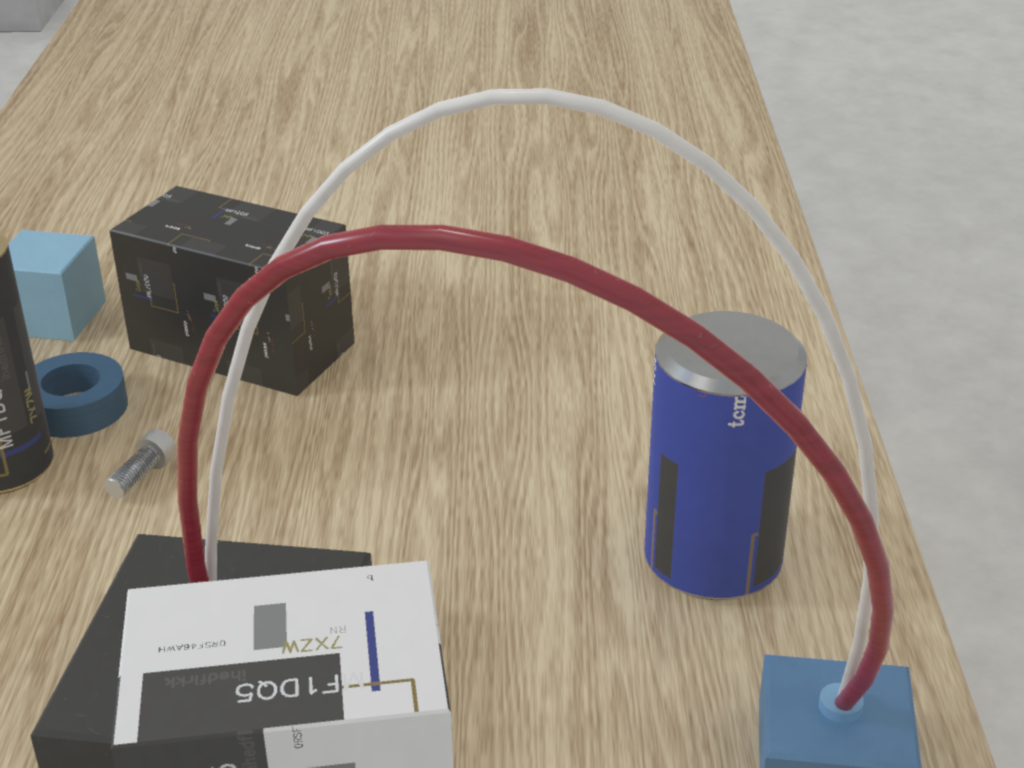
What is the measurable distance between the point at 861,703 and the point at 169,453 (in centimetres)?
37.8

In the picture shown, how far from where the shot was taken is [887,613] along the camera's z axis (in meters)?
0.504

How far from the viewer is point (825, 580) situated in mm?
708

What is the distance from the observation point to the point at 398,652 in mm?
441

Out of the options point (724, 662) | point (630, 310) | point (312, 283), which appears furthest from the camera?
point (312, 283)

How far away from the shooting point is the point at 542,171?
1080 millimetres

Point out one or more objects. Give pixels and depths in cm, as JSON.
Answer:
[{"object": "cube", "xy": [57, 282], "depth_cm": 86.8}, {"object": "box", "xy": [205, 266], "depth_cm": 81.9}]

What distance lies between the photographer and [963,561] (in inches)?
66.98

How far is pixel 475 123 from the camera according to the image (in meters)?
1.151

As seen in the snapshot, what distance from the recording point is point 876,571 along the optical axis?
18.94 inches

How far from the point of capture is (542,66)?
1247 millimetres

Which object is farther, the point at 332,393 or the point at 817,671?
the point at 332,393

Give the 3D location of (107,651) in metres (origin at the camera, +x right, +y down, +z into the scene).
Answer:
(-0.166, 0.110, 0.614)

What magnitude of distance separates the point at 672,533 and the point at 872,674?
0.494ft

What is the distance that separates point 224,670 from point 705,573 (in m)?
0.302

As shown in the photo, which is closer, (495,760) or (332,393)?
(495,760)

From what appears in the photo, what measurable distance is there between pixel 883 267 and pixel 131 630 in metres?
1.957

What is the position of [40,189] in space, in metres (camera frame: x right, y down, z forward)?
(-0.334, -0.138, 1.061)
